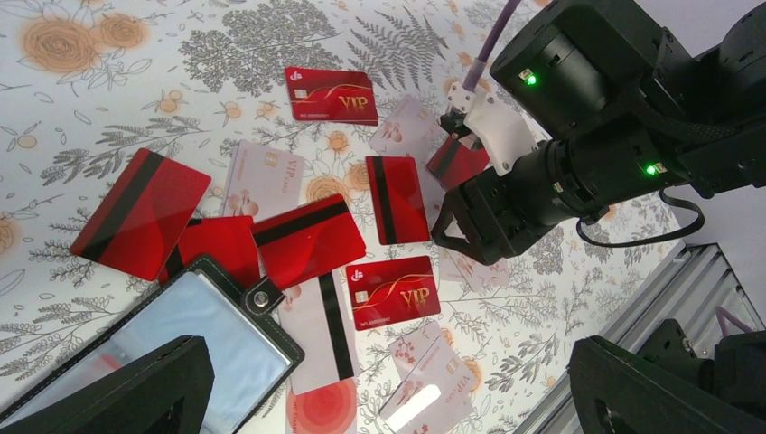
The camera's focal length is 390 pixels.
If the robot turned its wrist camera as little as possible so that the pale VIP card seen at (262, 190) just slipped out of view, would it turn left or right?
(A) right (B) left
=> (A) right
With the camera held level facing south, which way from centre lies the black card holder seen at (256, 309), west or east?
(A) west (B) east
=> (B) east
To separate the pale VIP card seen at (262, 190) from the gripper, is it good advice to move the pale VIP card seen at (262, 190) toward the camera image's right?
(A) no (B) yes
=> (A) no
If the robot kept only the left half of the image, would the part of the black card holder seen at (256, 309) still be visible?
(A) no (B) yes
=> (B) yes
